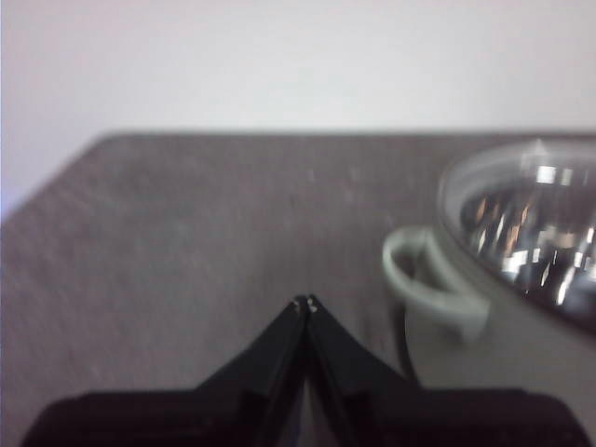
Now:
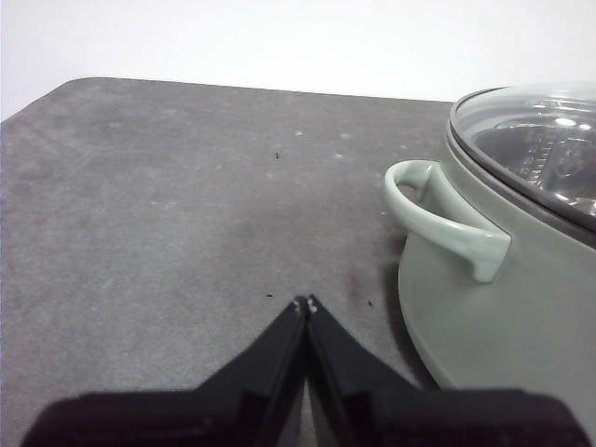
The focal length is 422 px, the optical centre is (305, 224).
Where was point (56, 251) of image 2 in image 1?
[98, 307]
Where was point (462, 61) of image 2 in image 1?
[464, 96]
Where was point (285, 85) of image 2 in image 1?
[297, 127]
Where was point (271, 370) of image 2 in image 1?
on the gripper
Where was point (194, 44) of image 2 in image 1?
[211, 96]
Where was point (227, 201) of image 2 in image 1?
[248, 249]
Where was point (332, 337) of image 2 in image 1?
on the gripper
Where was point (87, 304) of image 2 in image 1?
[128, 357]
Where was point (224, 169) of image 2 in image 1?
[244, 217]
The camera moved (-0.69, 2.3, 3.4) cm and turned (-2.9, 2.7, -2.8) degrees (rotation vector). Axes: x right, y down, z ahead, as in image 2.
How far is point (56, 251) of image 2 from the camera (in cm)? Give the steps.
Match in image 1: (98, 307)
Lens distortion: small
Without the rotation = (98, 307) rotated by (2.9, -2.7, 2.8) degrees = (71, 276)
Parallax in y = 276 - 251 = 25 px
Pixels from centre = 276 - 224 = 52 px
Depth = (focal length * move down - pixels from centre * move ahead) / parallax = (422 * 2.3 - 52 * 3.4) / 25 = (970.6 - 176.8) / 25 = 793.8 / 25 = 31.8 cm
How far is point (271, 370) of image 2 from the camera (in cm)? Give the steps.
Match in image 1: it moves with the camera, so can't triangulate
Estimated depth ~ 8.6 cm
